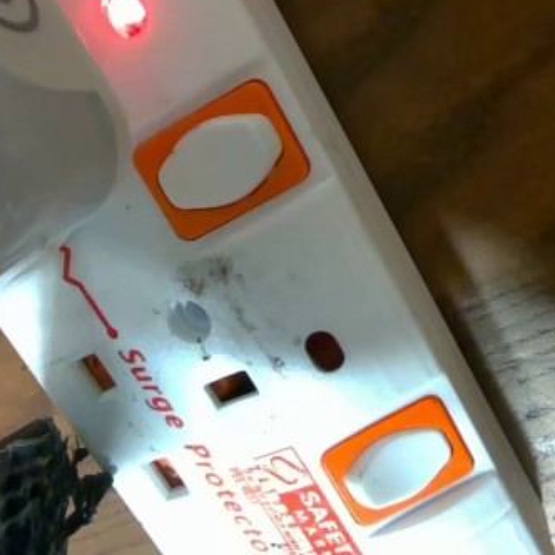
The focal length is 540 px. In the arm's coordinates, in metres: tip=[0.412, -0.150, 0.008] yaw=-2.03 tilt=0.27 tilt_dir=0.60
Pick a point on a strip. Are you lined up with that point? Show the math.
Strip: at (276, 338)
Going straight down, the gripper lands at: (319, 450)
Offset right in the image ≈ -0.004 m
Offset up in the image ≈ 0.025 m
Image right, in the arm's axes = (cos(yaw), sin(yaw)) = (cos(-2.03), sin(-2.03)) = (-0.443, -0.896)
Image up, in the arm's axes = (-sin(yaw), cos(yaw)) = (0.896, -0.443)
Move = offset right × image right + offset up × image up = -0.004 × (-0.443, -0.896) + 0.025 × (0.896, -0.443) = (0.024, -0.007) m
New position = tip + move = (0.412, -0.150) + (0.024, -0.007) = (0.436, -0.157) m
Distance to move = √(0.024² + (-0.007)²) = 0.025 m
Lined up (within 0.02 m)? 0.025 ≥ 0.02, so no
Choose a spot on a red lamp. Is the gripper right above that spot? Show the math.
Red lamp: at (126, 7)
Going straight down, the gripper lands at: (319, 450)
Offset right in the image ≈ -0.023 m
Offset up in the image ≈ 0.070 m
Image right, in the arm's axes = (cos(yaw), sin(yaw)) = (cos(-2.03), sin(-2.03)) = (-0.443, -0.896)
Image up, in the arm's axes = (-sin(yaw), cos(yaw)) = (0.896, -0.443)
Move = offset right × image right + offset up × image up = -0.023 × (-0.443, -0.896) + 0.070 × (0.896, -0.443) = (0.073, -0.010) m
New position = tip + move = (0.412, -0.150) + (0.073, -0.010) = (0.485, -0.160) m
Distance to move = √(0.073² + (-0.010)²) = 0.074 m
Lined up (within 0.02 m)? 0.074 ≥ 0.02, so no
